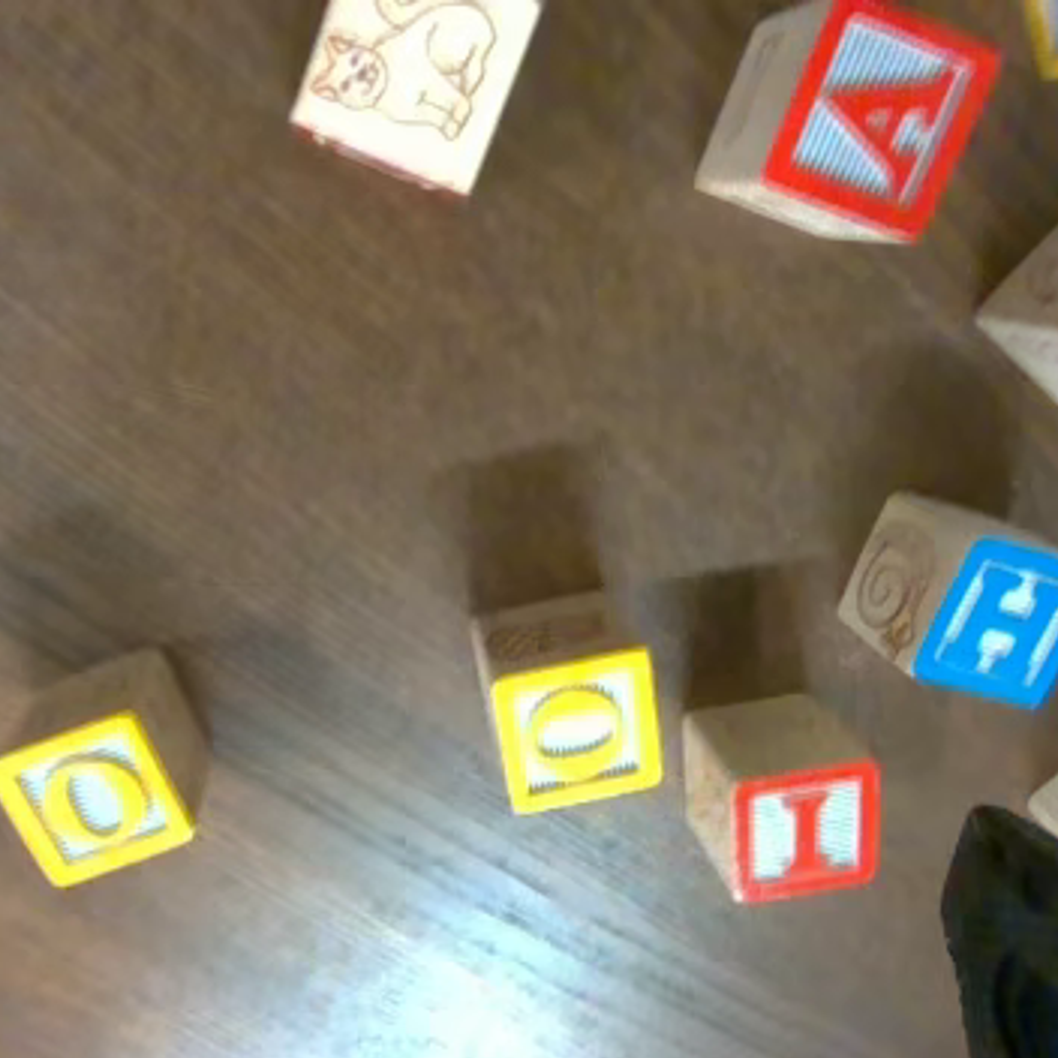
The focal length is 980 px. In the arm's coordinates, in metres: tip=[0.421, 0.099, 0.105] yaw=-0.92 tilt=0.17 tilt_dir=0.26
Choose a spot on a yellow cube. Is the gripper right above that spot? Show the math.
Yellow cube: pixel (100, 785)
Spot straight below the gripper: (365, 538)
Error right in the picture ≈ -0.050 m
Error up in the picture ≈ -0.038 m
Picture right, in the arm's axes = (cos(yaw), sin(yaw)) = (cos(-0.92), sin(-0.92)) = (0.606, -0.796)
Picture up, in the arm's axes = (-sin(yaw), cos(yaw)) = (0.796, 0.606)
Move = error right * picture right + error up * picture up = -0.050 * (0.606, -0.796) + (-0.038) * (0.796, 0.606) = (-0.061, 0.017) m
Goal = tip + move = (0.421, 0.099) + (-0.061, 0.017) = (0.360, 0.116) m
Length of the move = sqrt((-0.061)^2 + 0.017^2) = 0.063 m
Lined up (within 0.02 m)? 0.063 >= 0.02, so no
